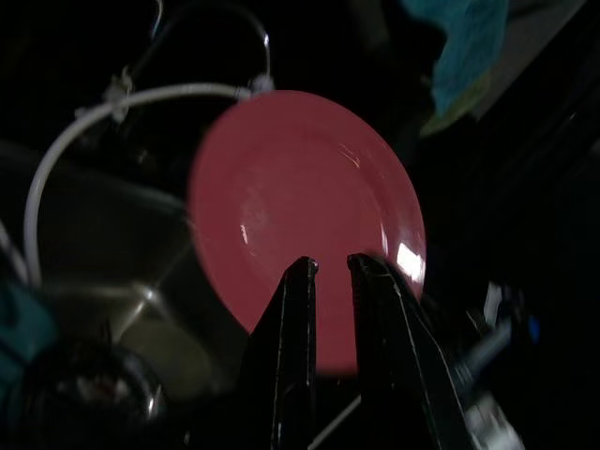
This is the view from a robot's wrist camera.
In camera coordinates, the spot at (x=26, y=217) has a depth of 35.9 centimetres.
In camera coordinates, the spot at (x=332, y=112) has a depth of 27.1 centimetres.
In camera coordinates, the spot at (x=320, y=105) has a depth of 27.0 centimetres.
